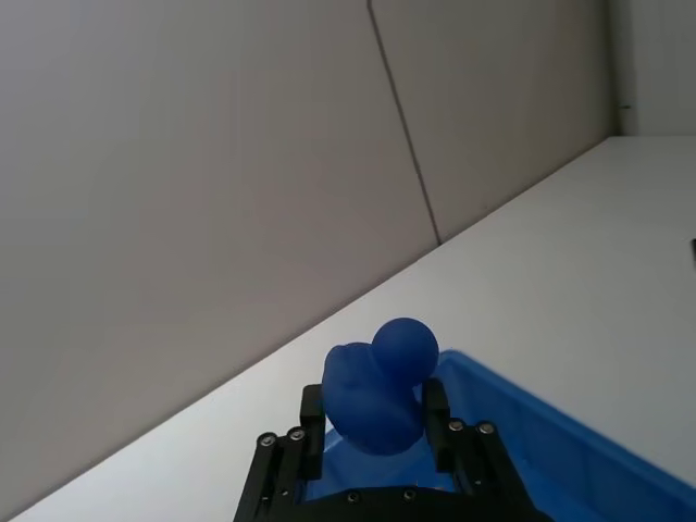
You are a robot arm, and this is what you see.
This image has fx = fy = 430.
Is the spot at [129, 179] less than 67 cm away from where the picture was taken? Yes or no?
yes
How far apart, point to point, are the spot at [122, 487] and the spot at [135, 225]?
26.3 cm
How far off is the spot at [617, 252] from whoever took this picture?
49.1 cm
